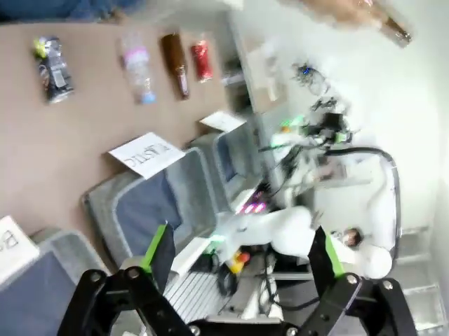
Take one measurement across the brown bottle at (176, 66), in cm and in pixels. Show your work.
True size ≈ 5.1 cm
Edges: (168, 69), (186, 64)
Size in pixels = √((186 - 168)² + (69 - 64)²) = 19 px
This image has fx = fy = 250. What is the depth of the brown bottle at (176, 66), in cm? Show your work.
Depth = focal length × true size / size in pixels = 250 × 5.1 / 19 = 67.1 cm
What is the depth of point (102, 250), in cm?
44.0
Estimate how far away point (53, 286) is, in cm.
32.7
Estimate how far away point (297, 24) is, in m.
2.743
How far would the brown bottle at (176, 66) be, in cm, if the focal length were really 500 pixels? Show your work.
Depth = focal length × true size / size in pixels = 500 × 5.1 / 19 = 134.2 cm
